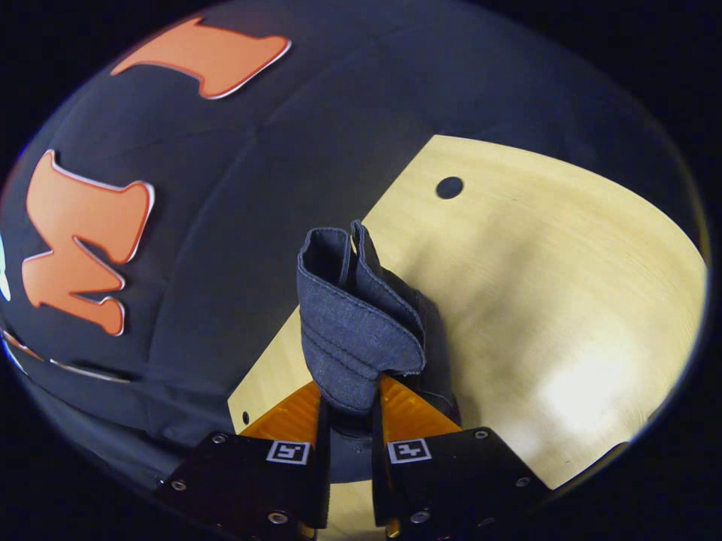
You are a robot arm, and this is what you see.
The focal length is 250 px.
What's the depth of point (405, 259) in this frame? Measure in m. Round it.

0.39 m.

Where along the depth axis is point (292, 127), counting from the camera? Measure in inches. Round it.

12 in.

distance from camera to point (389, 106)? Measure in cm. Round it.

36 cm.

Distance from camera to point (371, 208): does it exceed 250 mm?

Yep.

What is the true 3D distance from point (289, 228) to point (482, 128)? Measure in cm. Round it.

54 cm.

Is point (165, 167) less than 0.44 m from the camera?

Yep.

